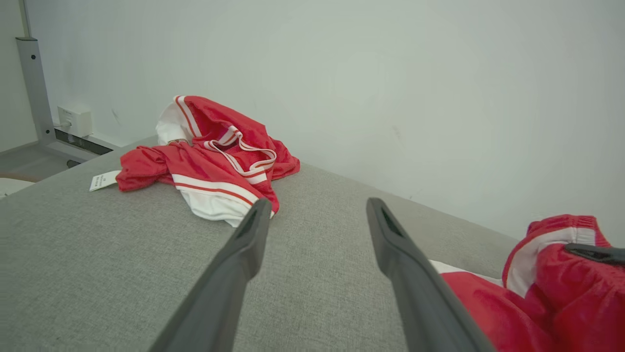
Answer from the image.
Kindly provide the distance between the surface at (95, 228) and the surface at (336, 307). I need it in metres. Measured in 3D, the distance from the surface at (95, 228) to the surface at (336, 307) is 0.235 metres.
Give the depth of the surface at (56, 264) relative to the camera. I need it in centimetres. From the viewpoint of this photo, the surface at (56, 264) is 18.0 centimetres away.
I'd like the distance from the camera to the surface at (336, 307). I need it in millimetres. The surface at (336, 307) is at a depth of 214 millimetres.
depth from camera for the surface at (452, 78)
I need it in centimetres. The estimated depth of the surface at (452, 78) from the camera is 61.6 centimetres.
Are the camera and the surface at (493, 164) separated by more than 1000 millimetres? no
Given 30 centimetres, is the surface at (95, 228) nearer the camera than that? yes
